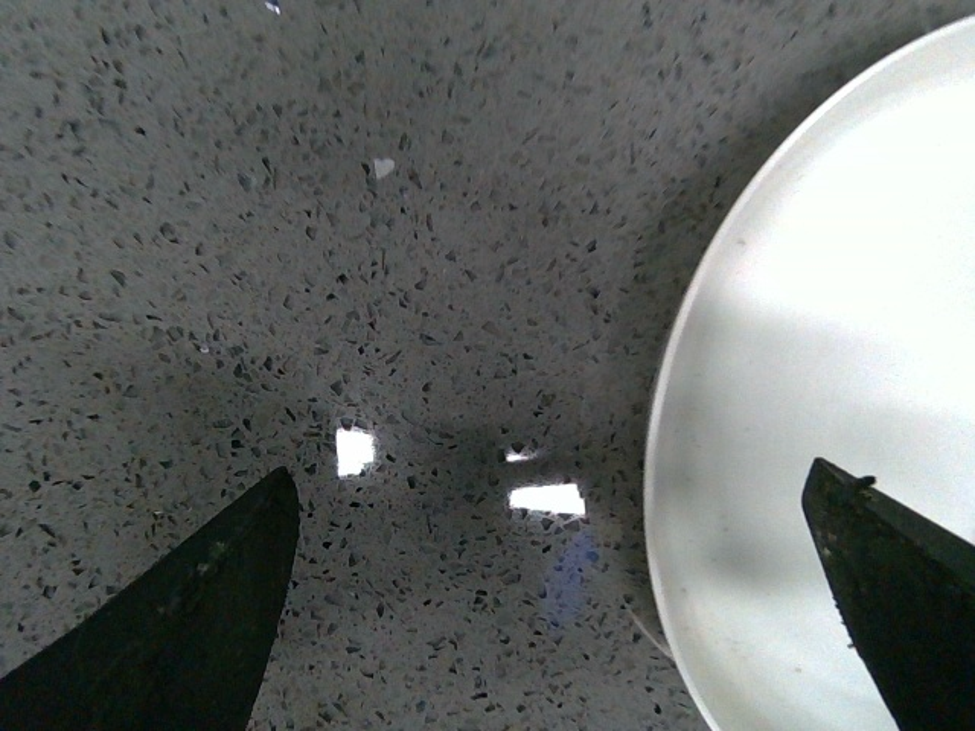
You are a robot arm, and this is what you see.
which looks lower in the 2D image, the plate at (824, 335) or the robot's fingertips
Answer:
The robot's fingertips are lower in the 2D image.
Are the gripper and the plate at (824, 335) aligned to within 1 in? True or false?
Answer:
False.
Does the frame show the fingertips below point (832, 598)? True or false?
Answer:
False.
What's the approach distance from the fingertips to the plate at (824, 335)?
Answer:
The approach-axis offset between the TCP and the plate at (824, 335) is 1.6 in.
